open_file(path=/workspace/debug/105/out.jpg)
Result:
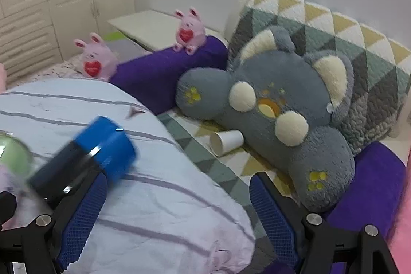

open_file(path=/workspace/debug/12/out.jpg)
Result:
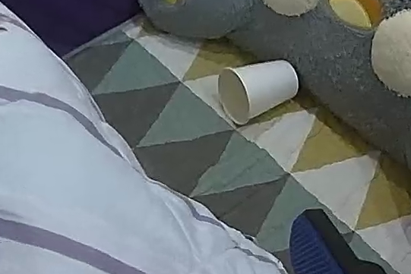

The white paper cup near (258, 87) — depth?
0.557 m

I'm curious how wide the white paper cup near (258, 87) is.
0.063 m

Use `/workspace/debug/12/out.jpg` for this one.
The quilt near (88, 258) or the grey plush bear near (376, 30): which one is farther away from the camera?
the grey plush bear

